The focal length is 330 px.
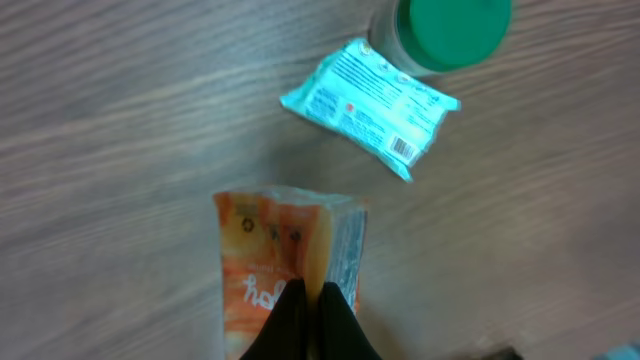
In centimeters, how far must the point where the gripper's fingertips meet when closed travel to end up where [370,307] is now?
24.9

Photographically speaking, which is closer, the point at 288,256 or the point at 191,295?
the point at 288,256

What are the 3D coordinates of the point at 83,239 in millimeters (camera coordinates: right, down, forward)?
(-195, 51, 268)

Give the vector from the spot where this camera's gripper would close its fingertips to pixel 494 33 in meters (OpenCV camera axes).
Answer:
(0.105, -0.121, 0.094)

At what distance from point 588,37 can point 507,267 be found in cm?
23.1

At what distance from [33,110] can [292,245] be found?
0.892 feet

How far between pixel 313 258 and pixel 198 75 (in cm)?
22.3

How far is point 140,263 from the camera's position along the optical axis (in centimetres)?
27.9

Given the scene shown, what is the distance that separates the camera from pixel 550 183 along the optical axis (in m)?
0.320

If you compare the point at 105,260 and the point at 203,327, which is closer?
the point at 105,260

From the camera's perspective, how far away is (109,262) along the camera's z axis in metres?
0.275

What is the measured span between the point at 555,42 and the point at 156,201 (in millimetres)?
380

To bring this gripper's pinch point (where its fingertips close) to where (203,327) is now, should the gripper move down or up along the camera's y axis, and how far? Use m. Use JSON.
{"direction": "down", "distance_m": 0.103}

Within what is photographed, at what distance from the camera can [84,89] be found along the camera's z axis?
0.246 m

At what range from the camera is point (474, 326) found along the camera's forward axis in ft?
1.124

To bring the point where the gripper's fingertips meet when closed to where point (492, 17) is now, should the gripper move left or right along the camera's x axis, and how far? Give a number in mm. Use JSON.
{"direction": "right", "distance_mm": 102}

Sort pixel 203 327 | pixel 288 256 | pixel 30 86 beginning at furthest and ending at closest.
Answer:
1. pixel 203 327
2. pixel 30 86
3. pixel 288 256

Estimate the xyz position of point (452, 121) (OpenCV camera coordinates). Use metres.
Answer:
(0.123, -0.052, 0.293)

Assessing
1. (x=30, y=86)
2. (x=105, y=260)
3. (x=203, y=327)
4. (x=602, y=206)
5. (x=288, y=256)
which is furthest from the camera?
(x=602, y=206)

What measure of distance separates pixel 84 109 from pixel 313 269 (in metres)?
0.258

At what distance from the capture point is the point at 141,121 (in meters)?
0.256

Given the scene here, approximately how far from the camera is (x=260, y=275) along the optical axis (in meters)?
0.092

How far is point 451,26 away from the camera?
18.4 cm

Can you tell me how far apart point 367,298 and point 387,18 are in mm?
246

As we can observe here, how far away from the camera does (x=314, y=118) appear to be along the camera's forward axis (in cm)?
25.2

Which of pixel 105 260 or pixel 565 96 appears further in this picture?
pixel 565 96

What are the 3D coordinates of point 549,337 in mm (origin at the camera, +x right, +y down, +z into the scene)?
(261, 178, 361)
